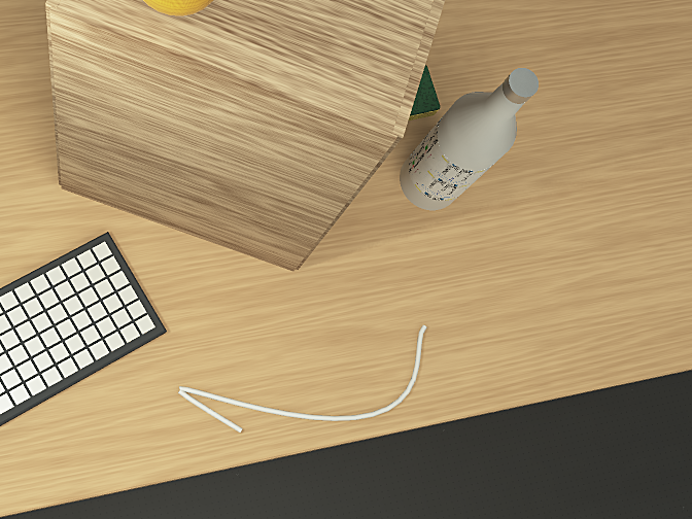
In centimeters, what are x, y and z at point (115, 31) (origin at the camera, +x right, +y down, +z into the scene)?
(-17.3, -17.2, 82.9)

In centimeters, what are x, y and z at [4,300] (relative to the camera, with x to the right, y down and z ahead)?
(-36.8, 4.4, 118.1)

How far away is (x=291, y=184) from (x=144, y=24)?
0.24 metres

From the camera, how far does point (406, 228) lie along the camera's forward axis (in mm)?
1324

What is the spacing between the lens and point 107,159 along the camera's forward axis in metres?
1.10

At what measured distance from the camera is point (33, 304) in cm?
118.7

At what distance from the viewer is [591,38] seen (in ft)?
4.74

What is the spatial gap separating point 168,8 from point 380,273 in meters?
0.56

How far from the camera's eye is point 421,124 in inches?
53.60

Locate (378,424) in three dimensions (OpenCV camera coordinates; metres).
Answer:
(0.037, 0.187, 1.258)

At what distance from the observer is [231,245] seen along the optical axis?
1.25 metres

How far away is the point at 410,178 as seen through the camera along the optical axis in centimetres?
129.9

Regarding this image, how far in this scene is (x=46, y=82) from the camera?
1.27 meters

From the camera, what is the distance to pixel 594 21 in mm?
1453
